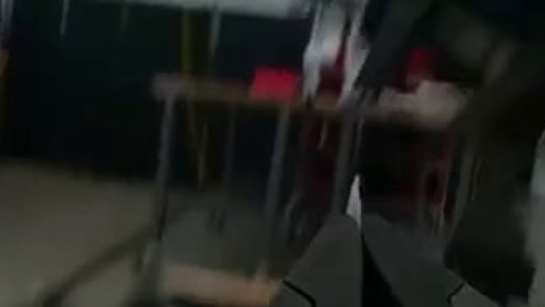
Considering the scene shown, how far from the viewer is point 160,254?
291.5 centimetres

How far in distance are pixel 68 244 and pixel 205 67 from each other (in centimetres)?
185.5

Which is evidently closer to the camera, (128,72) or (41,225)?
(41,225)

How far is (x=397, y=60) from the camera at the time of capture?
22.9 centimetres

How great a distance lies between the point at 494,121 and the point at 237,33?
4.307 metres

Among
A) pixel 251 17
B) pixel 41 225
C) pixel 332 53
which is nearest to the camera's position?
pixel 332 53

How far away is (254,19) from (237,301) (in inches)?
155.91

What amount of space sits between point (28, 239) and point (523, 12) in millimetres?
3330

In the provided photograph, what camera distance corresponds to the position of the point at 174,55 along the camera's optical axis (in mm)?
4430

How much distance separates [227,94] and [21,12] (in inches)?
111.09

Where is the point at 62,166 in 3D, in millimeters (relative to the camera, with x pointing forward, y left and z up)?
(4549, 1676, -100)

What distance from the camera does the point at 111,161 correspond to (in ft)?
14.736

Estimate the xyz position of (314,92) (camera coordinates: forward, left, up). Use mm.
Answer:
(2716, -211, 300)

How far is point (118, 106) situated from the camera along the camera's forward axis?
4473 mm

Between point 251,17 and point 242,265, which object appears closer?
point 242,265

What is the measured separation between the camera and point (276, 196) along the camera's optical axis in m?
2.715

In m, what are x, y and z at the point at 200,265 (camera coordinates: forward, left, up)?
(3.005, 0.381, -0.597)

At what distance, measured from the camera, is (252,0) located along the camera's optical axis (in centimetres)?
444.6

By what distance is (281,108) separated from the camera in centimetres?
267.8

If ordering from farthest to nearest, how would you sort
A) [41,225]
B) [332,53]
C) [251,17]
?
[251,17] → [41,225] → [332,53]

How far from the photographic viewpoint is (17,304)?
2338 millimetres

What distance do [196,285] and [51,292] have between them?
204.1 centimetres

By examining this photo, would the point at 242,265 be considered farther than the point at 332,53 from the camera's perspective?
Yes
